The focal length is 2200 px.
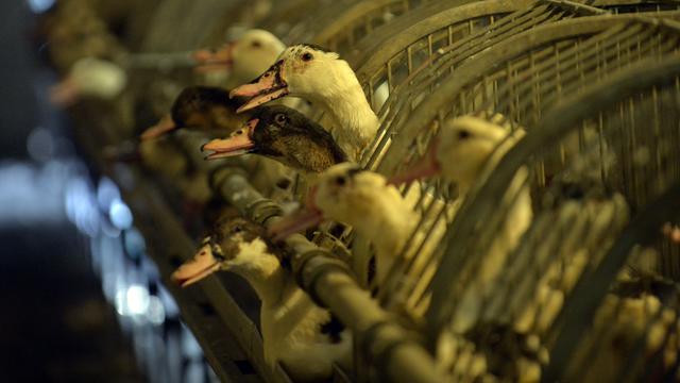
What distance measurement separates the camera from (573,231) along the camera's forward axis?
11.9ft

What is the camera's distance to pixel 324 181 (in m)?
4.03

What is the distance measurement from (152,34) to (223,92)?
4278 mm

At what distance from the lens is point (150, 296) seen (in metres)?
7.27

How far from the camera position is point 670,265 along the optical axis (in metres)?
4.41

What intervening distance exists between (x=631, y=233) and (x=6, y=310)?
8.13 meters

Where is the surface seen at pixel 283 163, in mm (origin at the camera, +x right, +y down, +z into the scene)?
(-126, -63, 4888)

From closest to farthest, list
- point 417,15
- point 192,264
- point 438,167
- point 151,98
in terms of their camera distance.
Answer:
point 438,167 < point 192,264 < point 417,15 < point 151,98

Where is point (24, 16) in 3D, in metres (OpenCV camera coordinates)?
(-2.30, -1.27, 16.04)

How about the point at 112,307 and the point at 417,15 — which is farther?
the point at 112,307

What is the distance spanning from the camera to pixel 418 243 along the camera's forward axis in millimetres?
4039

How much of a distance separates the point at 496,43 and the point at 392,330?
66.3 inches

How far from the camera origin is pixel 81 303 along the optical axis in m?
11.1

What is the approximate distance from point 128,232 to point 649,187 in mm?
3976

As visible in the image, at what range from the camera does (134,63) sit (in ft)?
34.0

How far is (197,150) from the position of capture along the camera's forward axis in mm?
6783

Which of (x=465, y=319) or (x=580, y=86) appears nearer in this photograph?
(x=465, y=319)

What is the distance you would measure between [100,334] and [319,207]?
253 inches

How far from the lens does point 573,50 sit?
4444mm

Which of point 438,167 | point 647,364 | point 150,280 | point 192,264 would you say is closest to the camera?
point 647,364

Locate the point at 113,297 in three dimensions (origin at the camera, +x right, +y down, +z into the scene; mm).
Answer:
(-1012, 472, 9820)

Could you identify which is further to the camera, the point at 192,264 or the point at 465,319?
the point at 192,264

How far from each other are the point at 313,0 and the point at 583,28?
3705mm
